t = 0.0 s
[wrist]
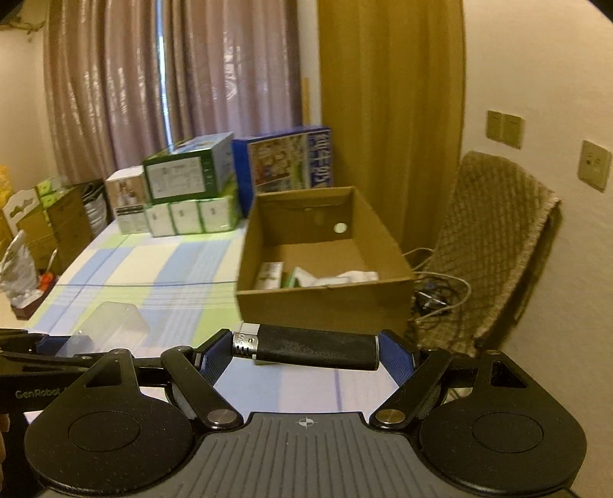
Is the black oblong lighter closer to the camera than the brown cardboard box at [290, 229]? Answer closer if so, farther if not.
closer
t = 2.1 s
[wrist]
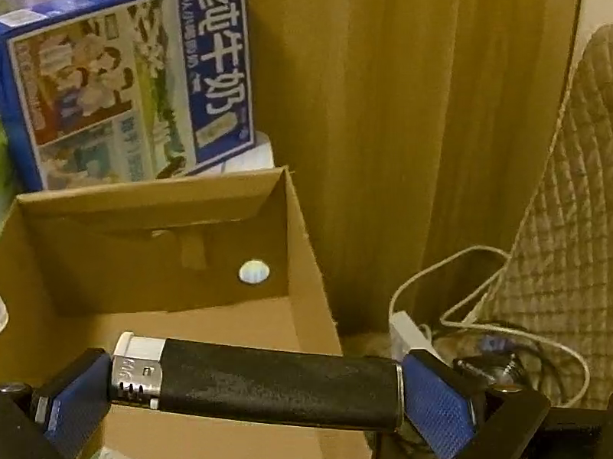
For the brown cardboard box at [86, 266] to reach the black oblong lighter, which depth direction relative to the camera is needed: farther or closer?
closer
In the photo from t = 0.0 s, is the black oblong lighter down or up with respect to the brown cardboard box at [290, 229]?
down
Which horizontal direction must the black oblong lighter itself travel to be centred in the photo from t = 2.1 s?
right
